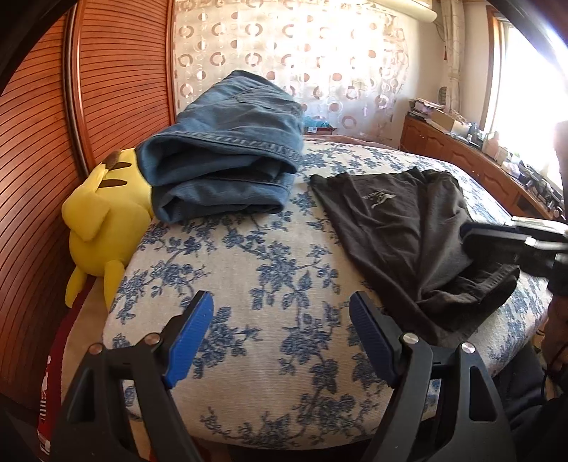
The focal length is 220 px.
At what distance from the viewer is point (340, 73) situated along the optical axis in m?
1.564

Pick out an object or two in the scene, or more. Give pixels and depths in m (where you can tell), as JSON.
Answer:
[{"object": "slatted wooden wardrobe", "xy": [39, 142]}, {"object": "yellow plush toy", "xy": [102, 220], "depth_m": 0.349}, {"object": "bed", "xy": [248, 270], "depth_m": 0.176}, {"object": "wooden dresser", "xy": [472, 160]}]

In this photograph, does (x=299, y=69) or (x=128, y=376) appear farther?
(x=299, y=69)

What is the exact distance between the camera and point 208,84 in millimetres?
1575

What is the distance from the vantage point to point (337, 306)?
6.04 inches

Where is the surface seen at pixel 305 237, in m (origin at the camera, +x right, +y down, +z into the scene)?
(0.022, 0.001, 0.209)

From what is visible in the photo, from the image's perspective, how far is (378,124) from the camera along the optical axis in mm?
1869

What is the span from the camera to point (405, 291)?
152mm

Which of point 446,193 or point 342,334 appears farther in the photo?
point 446,193

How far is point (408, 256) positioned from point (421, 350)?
131 mm

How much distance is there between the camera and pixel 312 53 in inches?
56.87

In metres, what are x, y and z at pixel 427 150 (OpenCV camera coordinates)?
(1.343, -0.794, 1.589)

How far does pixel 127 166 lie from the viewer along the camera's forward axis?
464 millimetres

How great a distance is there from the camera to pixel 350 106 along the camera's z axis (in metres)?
1.782

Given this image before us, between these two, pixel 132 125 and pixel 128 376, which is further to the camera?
pixel 132 125

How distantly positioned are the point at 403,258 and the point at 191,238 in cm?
19.7

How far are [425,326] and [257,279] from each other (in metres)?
0.132

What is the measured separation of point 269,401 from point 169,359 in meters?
0.072
